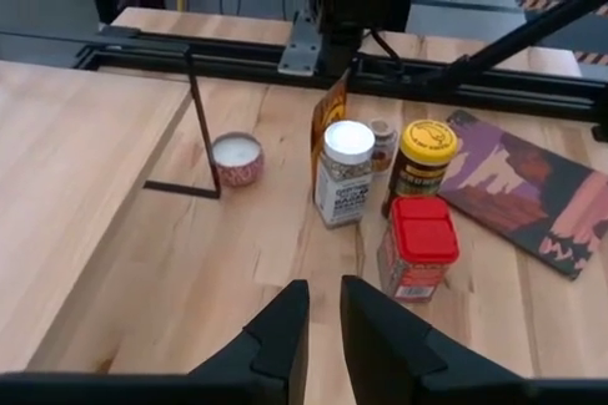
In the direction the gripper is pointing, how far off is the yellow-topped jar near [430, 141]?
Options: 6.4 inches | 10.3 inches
10.3 inches
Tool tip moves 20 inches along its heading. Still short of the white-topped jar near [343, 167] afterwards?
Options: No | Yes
No
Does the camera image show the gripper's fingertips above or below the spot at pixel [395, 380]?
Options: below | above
above
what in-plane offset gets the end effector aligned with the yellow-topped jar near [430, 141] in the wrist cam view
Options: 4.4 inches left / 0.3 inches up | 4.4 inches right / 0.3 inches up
4.4 inches right / 0.3 inches up
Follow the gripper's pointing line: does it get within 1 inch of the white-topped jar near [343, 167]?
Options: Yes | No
No
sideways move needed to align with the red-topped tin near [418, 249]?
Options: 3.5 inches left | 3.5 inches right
3.5 inches right
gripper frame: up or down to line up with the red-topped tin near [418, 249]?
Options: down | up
down
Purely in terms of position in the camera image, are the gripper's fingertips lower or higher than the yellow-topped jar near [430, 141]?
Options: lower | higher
lower
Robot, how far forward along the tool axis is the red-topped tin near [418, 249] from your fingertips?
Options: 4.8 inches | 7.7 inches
7.7 inches
